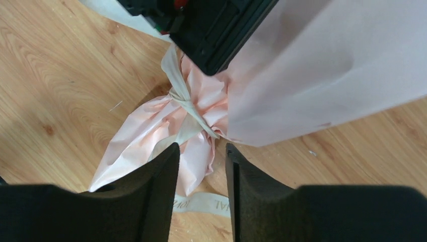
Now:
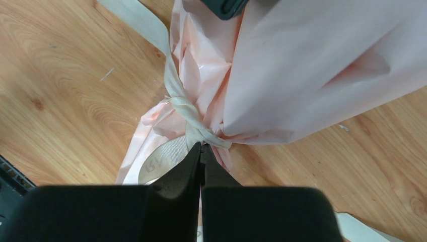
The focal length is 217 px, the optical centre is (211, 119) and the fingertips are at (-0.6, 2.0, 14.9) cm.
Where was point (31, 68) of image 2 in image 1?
[48, 98]
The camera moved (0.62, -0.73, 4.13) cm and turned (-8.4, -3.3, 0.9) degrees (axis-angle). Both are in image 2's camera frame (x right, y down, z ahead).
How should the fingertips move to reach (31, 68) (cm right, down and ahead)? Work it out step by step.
Same point in image 1: (48, 98)
Lens distortion: small
Corrected for the turn = (48, 98) rotated by (8.4, 3.3, -0.9) degrees = (63, 69)
Parallax in x = 63 − 31 = 32 px
Pixels from centre = 63 − 211 = -148 px
Depth = (focal length × move right − pixels from centre × move ahead) ÷ parallax = (217 × 0.62 − (-148) × 4.13) ÷ 32 = (134.54 − (-611.24)) ÷ 32 = 745.78 ÷ 32 = 23.3 cm
Right of the camera ≈ -19.6 cm
Down from the camera ≈ -5.6 cm
From the fingertips = (right, down, depth) − fingertips = (-19.6, -5.6, 23.3) − (-0.6, 2.0, 14.9) = (-19.0, -7.6, 8.4) cm
Is that point where the fingertips would close? no
